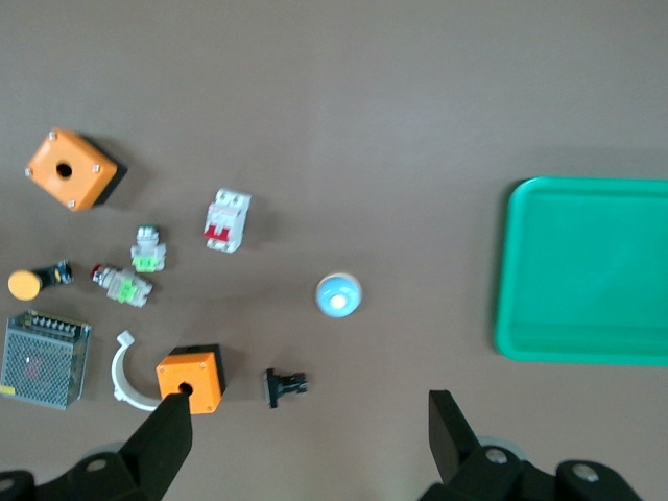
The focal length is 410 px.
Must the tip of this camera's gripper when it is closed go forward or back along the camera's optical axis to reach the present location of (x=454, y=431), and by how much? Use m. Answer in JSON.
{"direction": "back", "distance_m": 0.045}

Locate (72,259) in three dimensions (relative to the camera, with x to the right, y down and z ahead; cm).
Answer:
(-39.5, 1.1, 60.0)

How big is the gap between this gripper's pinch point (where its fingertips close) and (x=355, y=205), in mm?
432

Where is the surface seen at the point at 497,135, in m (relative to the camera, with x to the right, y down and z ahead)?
(0.221, -0.161, 0.552)

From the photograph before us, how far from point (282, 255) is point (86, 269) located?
11.74 inches

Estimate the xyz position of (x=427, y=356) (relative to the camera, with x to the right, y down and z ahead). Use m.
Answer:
(0.139, 0.160, 0.617)

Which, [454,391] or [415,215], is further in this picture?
[454,391]

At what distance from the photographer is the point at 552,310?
59.7 cm

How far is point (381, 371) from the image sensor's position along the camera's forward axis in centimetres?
62.4

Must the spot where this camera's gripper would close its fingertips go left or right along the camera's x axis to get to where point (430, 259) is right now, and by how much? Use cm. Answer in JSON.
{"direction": "right", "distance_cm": 14.7}

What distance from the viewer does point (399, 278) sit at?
1.950 ft

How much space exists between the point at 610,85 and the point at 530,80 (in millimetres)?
106

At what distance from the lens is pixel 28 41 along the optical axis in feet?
1.777

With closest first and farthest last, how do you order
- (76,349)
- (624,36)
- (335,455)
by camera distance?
1. (624,36)
2. (76,349)
3. (335,455)

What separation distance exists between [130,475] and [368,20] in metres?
0.566

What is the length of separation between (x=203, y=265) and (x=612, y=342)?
2.044 ft

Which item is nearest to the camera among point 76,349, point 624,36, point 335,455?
point 624,36

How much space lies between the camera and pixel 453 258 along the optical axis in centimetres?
58.7

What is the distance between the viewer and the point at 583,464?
0.319 ft

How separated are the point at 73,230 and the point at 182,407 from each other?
22.32 inches

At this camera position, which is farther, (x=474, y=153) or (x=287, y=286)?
(x=287, y=286)

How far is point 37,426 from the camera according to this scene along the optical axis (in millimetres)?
659

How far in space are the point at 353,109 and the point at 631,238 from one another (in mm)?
438

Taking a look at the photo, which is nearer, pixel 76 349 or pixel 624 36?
pixel 624 36

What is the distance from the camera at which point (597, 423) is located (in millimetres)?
632

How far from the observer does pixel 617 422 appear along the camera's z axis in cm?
63.1

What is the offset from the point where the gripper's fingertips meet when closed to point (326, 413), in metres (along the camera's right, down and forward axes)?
(-0.006, 0.197, 0.476)
